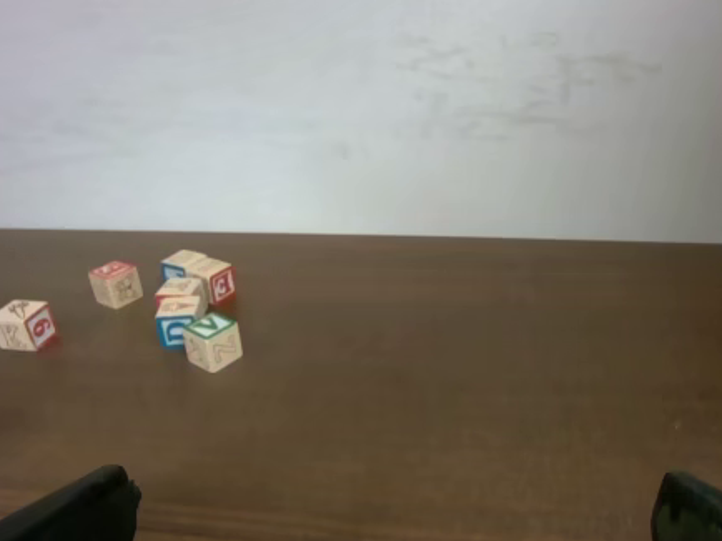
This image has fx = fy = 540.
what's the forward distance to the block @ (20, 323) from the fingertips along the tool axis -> The remaining forward travel before the fingers are even with the block @ (20, 323) is 295 millimeters.
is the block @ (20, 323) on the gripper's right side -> No.
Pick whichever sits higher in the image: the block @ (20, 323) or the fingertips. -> In the image, the block @ (20, 323) appears higher than the fingertips.
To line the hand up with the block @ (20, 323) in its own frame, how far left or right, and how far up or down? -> The in-plane displacement from the gripper axis to the block @ (20, 323) amounts to 289 millimeters left and 119 millimeters down.
